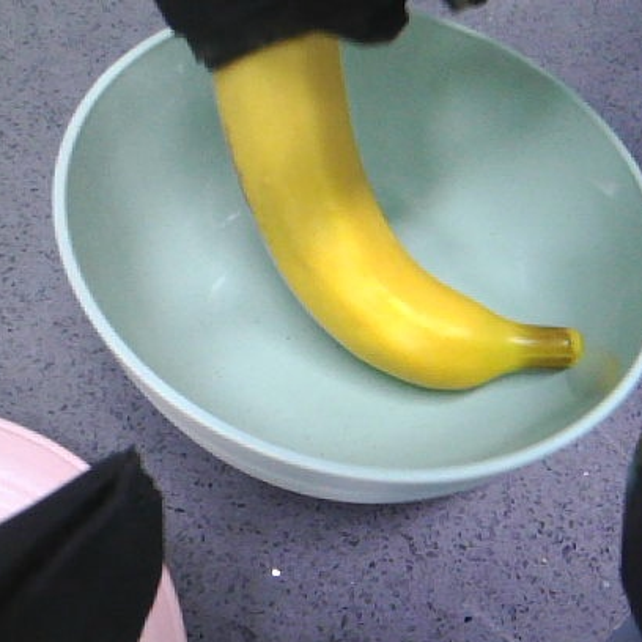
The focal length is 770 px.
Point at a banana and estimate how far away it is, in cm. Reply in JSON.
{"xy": [391, 313], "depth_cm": 26.6}
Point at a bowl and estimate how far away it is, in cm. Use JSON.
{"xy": [505, 184], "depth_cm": 32.0}
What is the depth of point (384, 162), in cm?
33.5
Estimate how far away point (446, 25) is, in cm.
29.8
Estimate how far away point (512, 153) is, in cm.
31.4
